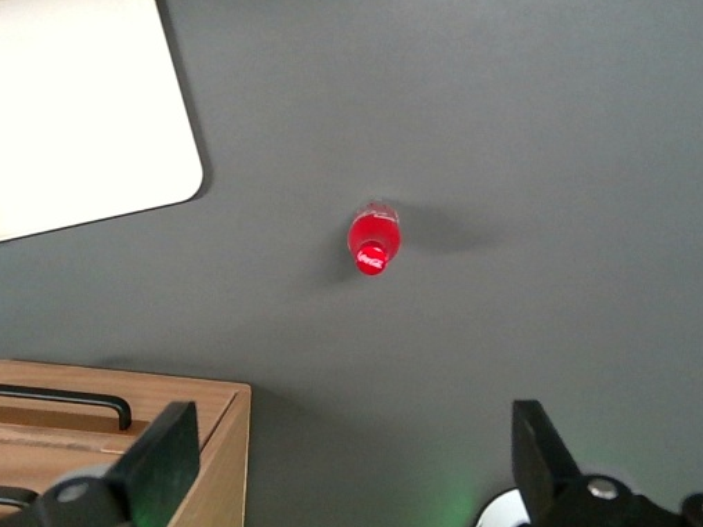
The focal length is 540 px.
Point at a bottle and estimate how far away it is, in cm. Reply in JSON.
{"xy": [374, 233], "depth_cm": 51.0}
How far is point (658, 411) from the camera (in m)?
0.686
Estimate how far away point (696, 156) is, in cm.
62.2
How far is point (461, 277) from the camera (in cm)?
64.7
